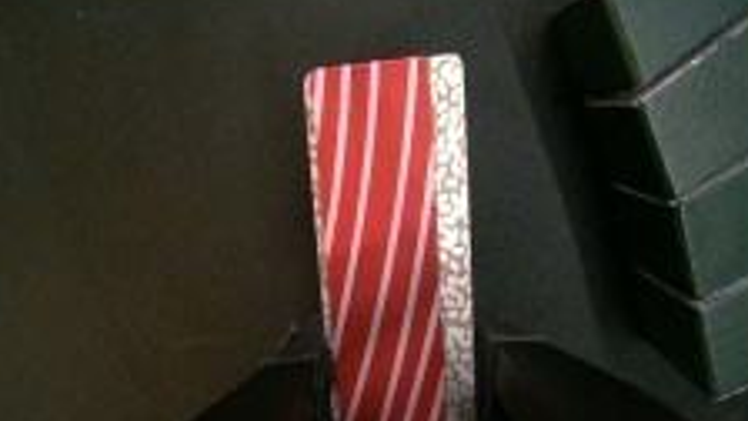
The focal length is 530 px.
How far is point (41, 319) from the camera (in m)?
0.17
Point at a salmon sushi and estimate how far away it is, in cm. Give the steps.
Position in the image: (392, 265)
Edge pixels: (321, 283), (468, 275)
Size in pixels = √((468 - 321)² + (283 - 275)²) = 147 px
Physical size ≈ 3.3 cm
Depth = focal length × physical size / size in pixels = 530 × 3.3 / 147 = 11.9 cm
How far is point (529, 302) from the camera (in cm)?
17.0
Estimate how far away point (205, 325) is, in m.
0.17
